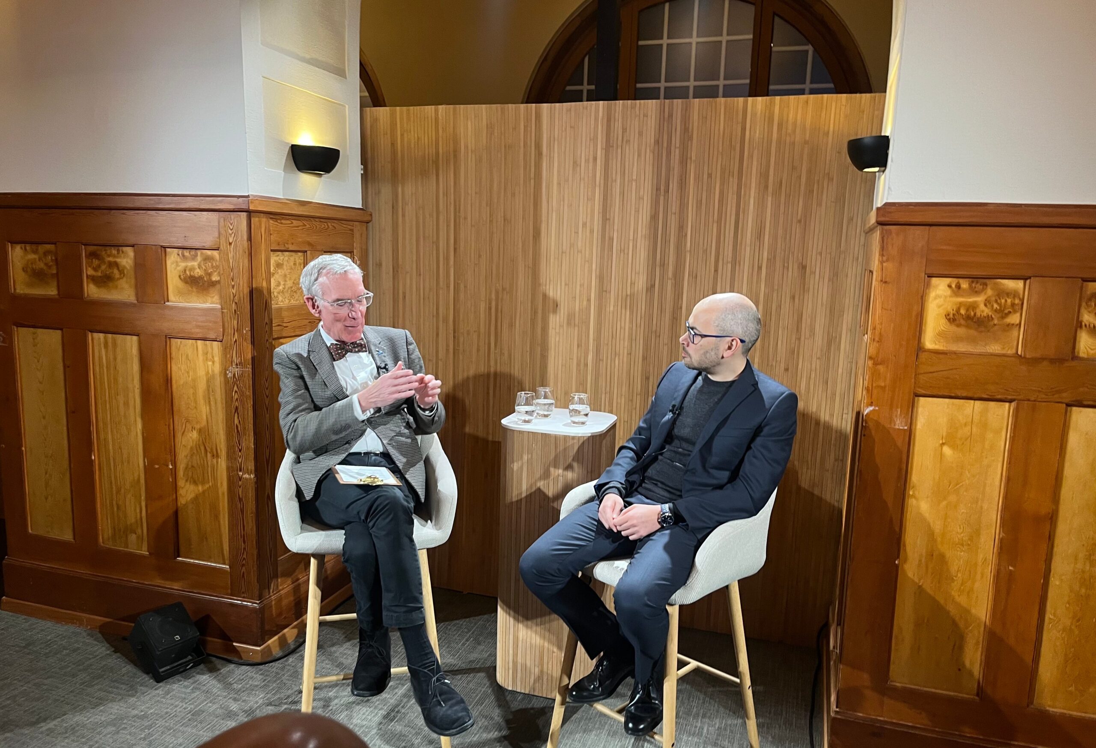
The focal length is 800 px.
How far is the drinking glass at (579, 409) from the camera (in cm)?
281.6
